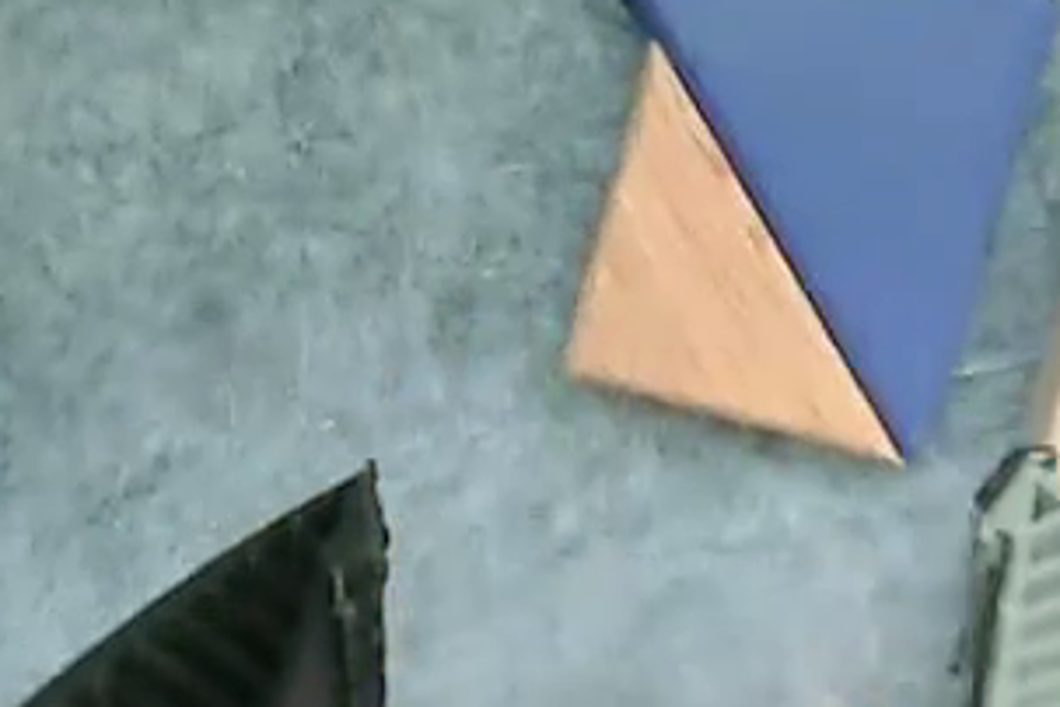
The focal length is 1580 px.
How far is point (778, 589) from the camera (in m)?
0.17
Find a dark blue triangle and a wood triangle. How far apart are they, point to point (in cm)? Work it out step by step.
Dark blue triangle: at (862, 82), depth: about 15.0 cm
Wood triangle: at (697, 316), depth: about 15.5 cm
Gap in the image plane: about 2.7 cm
Depth gap = 15.5 - 15.0 = 0.5 cm
Straight-line distance = sqrt(gap in the image plane^2 + depth gap^2) = sqrt(2.7^2 + 0.5^2) = 2.7 cm
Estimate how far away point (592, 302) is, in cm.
15.6
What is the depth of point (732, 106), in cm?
15.2
